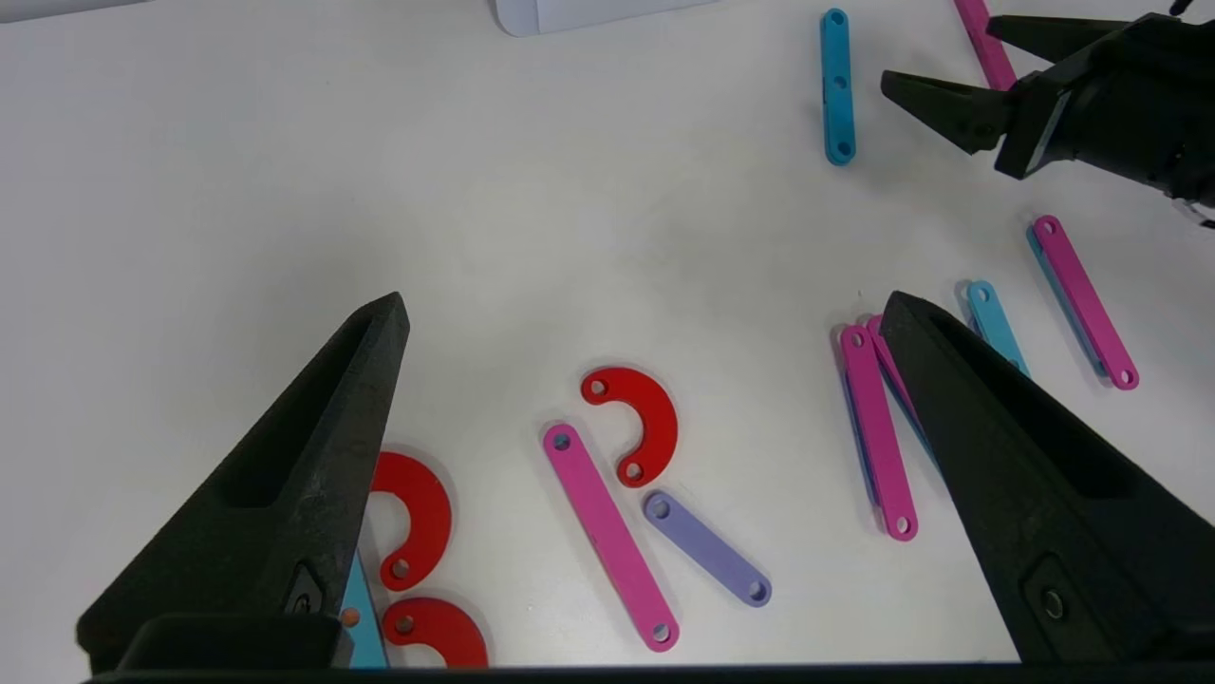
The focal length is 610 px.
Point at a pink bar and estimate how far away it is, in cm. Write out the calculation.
Position in the image: (605, 528)
Opposite edges: (552, 427), (668, 649)
Apparent size = √((668 - 552)² + (649 - 427)²) = 250 px
True size ≈ 13.2 cm
Depth = focal length × true size / apparent size = 610 × 13.2 / 250 = 32.2 cm
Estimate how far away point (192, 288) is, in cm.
32.5
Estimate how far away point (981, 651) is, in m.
0.361
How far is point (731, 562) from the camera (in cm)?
34.1
